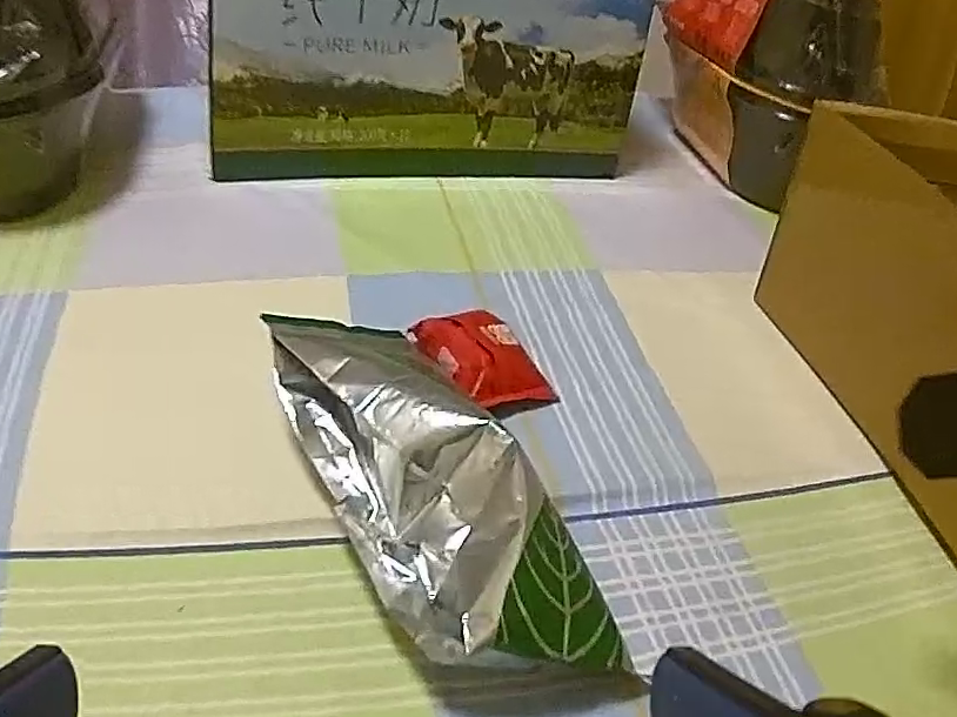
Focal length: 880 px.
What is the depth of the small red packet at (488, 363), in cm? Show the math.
Physical span: about 6.1 cm
Edge pixels: (438, 315), (536, 408)
Apparent span = sqrt((536 - 438)^2 + (408 - 315)^2) = 135 px
Distance = focal length * physical span / apparent span = 880 * 6.1 / 135 = 39.8 cm
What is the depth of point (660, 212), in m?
0.54
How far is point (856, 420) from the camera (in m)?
0.40
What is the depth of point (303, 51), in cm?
47.0
